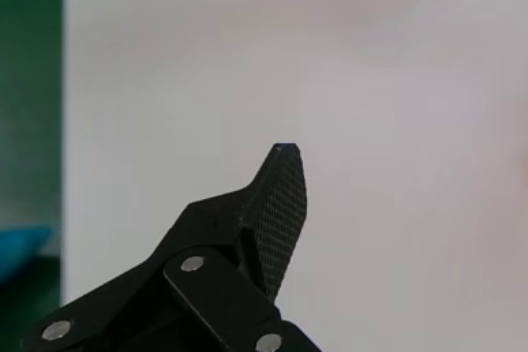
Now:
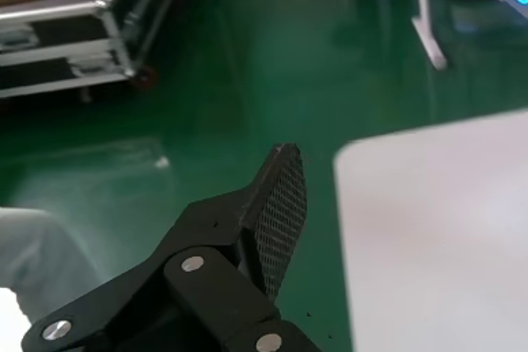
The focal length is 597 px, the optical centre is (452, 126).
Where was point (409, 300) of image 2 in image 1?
[149, 141]
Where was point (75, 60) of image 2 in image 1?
out of view
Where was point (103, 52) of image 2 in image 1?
out of view
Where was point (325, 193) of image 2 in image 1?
hidden
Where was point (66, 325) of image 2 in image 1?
on the gripper
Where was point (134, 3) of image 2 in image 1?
out of view
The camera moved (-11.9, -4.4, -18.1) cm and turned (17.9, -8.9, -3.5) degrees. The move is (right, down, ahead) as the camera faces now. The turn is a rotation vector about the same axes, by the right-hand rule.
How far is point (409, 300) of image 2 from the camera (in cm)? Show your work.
Match in image 1: (149, 141)
Lens distortion: small
With the camera's turn undone = (149, 141) rotated by (-17.9, 8.9, 3.5) degrees = (240, 312)
Disparity in x = 240 - 409 = -169 px
Pixels from centre = 240 - 452 = -212 px
Depth = (focal length * move right - pixels from centre * move ahead) / disparity = (597 * (-11.9) - (-212) * (-18.1)) / (-169) = (-7104.3 - 3837.2) / (-169) = -10941.5 / (-169) = 64.7 cm
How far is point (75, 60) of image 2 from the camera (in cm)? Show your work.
Match in image 1: out of view, so can't triangulate
Depth by eye ~ 237.3 cm
